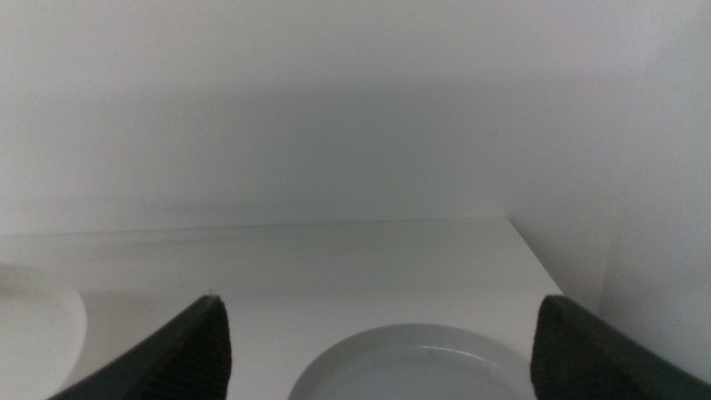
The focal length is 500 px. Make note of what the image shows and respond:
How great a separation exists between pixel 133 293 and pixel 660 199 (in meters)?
0.583

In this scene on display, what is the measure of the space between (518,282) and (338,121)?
0.905 feet

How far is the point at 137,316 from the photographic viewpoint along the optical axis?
47.7cm

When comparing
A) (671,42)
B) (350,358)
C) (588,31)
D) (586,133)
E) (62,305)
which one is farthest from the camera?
(586,133)

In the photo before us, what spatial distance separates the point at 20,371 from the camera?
1.312ft

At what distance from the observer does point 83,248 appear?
61.9cm

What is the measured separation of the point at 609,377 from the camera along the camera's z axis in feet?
0.287

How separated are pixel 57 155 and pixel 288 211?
0.291 meters

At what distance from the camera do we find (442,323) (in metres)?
0.450

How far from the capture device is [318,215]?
2.153 feet

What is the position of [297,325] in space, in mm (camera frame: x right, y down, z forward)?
(-46, 111, 456)

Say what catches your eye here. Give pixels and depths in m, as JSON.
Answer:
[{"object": "grey bowl", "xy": [411, 367], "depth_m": 0.392}]

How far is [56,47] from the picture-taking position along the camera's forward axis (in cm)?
57.5

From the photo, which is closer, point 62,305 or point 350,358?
point 350,358

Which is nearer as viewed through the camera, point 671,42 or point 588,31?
point 671,42

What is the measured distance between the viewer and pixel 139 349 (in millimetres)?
90

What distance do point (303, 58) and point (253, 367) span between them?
349 millimetres

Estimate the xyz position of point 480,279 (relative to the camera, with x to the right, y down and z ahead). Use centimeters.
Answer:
(13.7, 8.0, 52.1)
